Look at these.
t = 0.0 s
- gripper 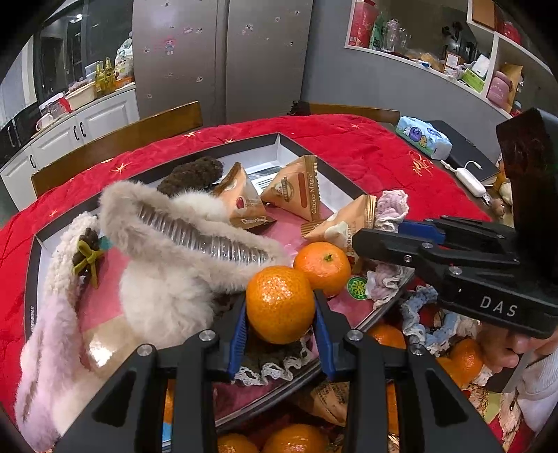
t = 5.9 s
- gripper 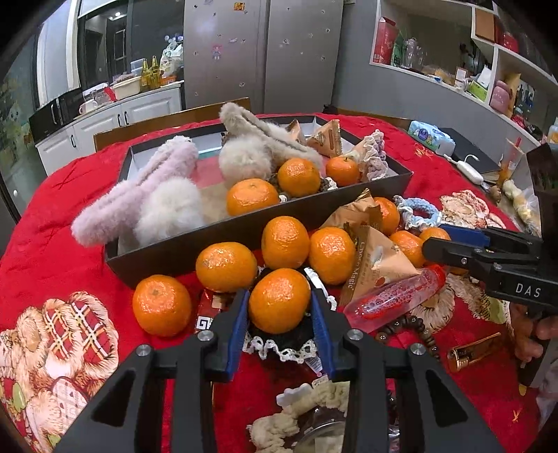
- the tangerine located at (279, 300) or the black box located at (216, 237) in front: tangerine
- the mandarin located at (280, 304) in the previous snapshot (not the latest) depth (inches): 4
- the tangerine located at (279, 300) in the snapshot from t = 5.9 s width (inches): 1
